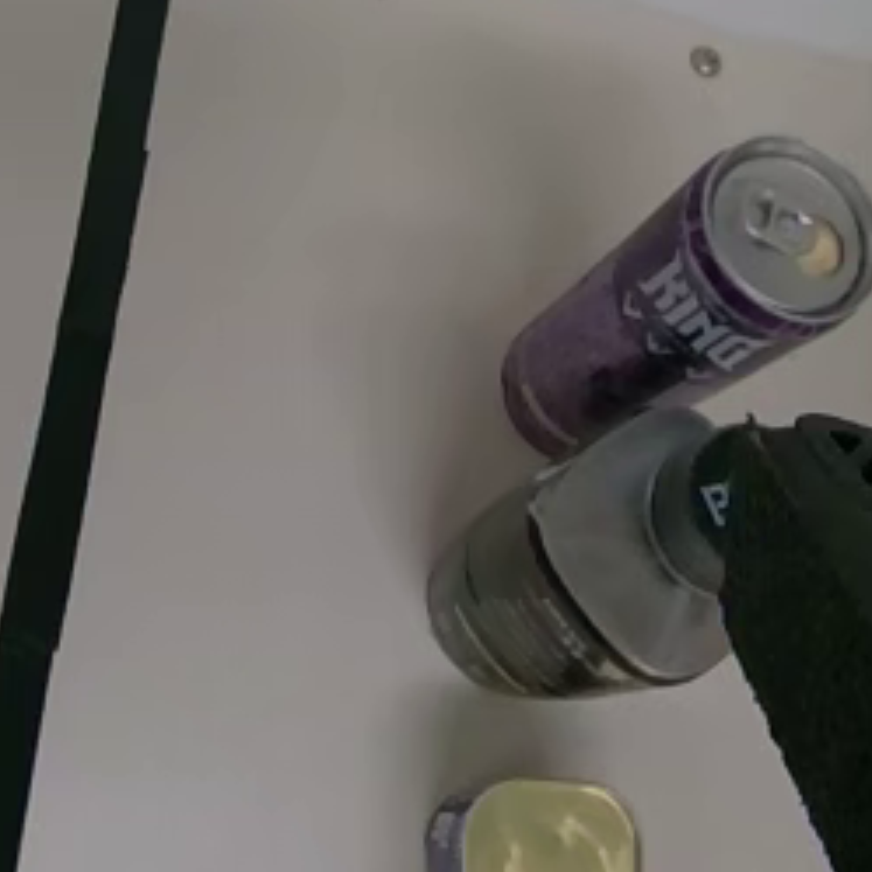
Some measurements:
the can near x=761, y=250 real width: 5 cm
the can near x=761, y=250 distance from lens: 36 cm
